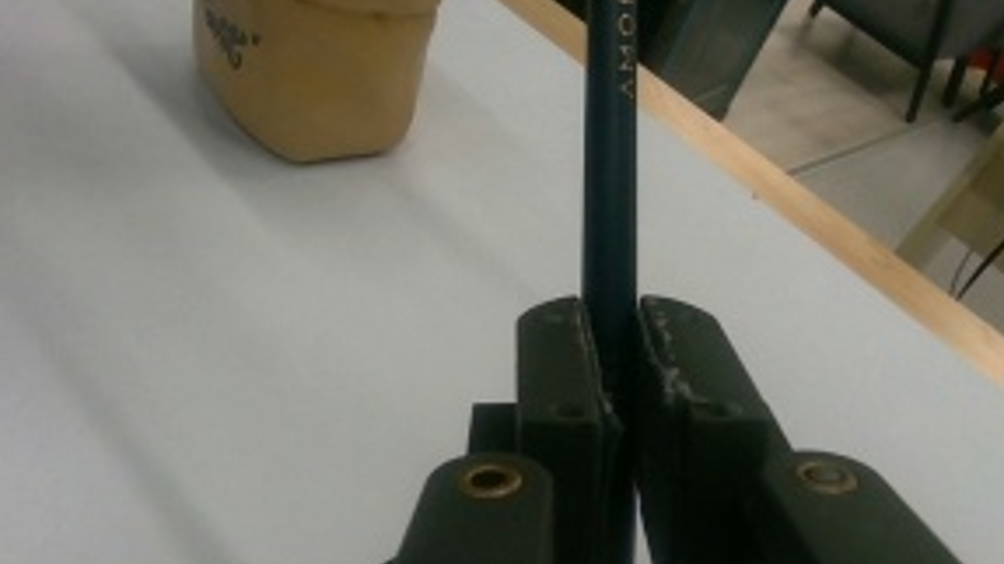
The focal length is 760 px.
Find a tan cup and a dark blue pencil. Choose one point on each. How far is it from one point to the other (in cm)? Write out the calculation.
Tan cup: at (320, 57), depth ≈ 24.0 cm
Dark blue pencil: at (610, 141), depth ≈ 8.7 cm
Difference in the image plane ≈ 11.1 cm
Depth difference = 24.0 - 8.7 = 15.3 cm
Straight-line distance = sqrt(difference in the image plane^2 + depth difference^2) = sqrt(11.1^2 + 15.3^2) = 18.9 cm
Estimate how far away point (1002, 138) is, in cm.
132.1
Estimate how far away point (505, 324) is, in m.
0.250
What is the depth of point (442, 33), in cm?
37.9
